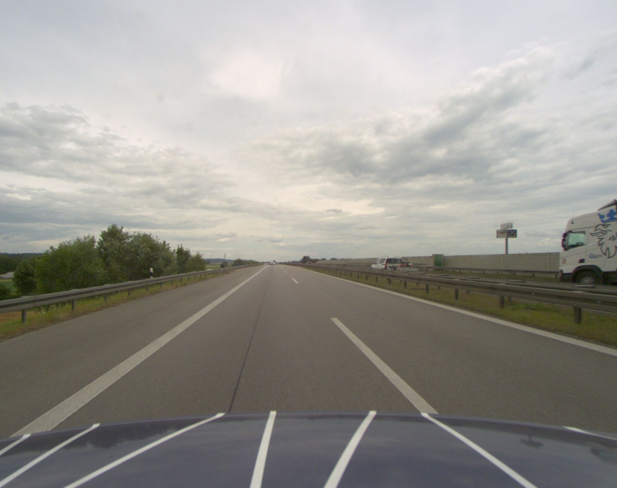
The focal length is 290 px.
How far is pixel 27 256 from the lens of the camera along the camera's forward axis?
58.7 m

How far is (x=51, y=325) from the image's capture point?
6996 mm

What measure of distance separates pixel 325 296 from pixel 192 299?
591cm

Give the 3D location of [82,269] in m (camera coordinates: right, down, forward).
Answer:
(-15.12, 1.64, 17.90)

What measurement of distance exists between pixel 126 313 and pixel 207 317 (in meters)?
3.09

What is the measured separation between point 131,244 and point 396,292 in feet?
67.3

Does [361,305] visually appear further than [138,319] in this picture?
Yes

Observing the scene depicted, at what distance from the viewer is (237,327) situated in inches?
283

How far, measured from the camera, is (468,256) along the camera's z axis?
38074mm

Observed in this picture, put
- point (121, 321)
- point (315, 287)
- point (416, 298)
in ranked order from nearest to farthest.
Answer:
point (121, 321)
point (416, 298)
point (315, 287)

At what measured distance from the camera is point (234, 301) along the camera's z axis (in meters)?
11.6

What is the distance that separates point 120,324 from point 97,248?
20369mm

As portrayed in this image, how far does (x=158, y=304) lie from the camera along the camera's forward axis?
36.7 ft

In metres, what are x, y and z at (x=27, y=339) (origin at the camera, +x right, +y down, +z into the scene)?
(-6.47, 2.18, 5.89)

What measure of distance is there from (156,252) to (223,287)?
27.1ft

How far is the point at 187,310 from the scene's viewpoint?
31.4 ft

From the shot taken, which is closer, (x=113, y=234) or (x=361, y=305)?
(x=361, y=305)

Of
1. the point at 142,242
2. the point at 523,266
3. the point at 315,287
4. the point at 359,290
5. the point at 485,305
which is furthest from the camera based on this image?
the point at 523,266

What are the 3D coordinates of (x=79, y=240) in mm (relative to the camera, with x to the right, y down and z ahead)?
(-19464, -391, 22836)

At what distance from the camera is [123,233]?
81.1 ft

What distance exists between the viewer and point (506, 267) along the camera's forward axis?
106 feet

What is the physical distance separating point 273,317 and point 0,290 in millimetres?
84475

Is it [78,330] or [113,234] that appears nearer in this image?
[78,330]
